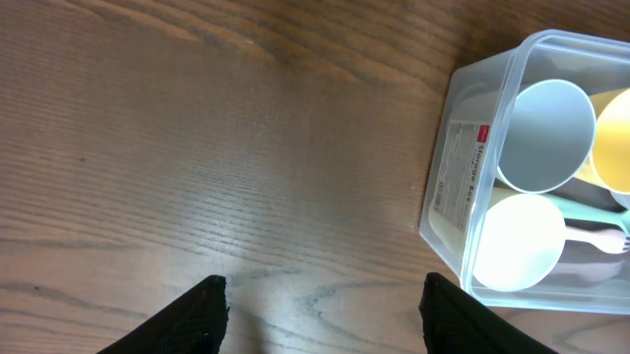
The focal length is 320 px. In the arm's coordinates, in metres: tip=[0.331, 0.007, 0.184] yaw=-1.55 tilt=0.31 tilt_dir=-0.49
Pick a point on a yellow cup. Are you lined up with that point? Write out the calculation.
Yellow cup: at (604, 171)
Going straight down, the gripper lands at: (282, 175)
Error right in the image: about 0.228 m
Error up in the image: about 0.014 m
Image right, in the arm's axes = (cos(yaw), sin(yaw)) = (cos(-1.55), sin(-1.55)) = (0.021, -1.000)
Image up, in the arm's axes = (-sin(yaw), cos(yaw)) = (1.000, 0.021)
Move = error right * image right + error up * image up = 0.228 * (0.021, -1.000) + 0.014 * (1.000, 0.021) = (0.019, -0.228) m
New position = tip + move = (0.331, 0.007) + (0.019, -0.228) = (0.350, -0.221) m
Distance to move = sqrt(0.019^2 + (-0.228)^2) = 0.229 m
Lined up (within 0.02 m)? 0.229 >= 0.02, so no
